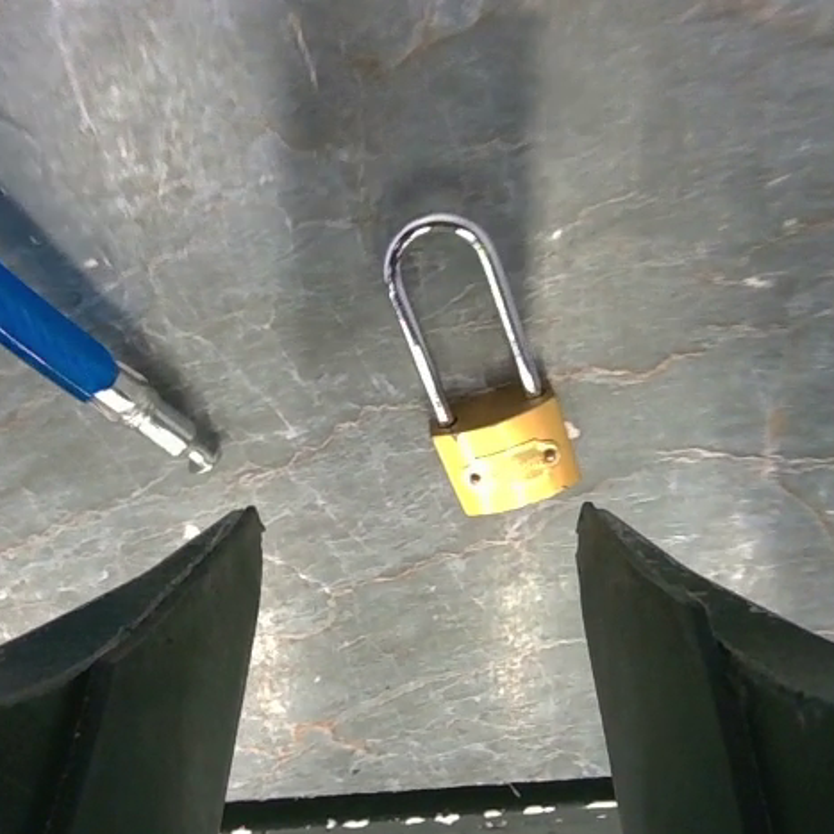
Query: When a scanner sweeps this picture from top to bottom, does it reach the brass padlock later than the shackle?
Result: yes
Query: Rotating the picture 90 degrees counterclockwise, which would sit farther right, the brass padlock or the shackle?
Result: the brass padlock
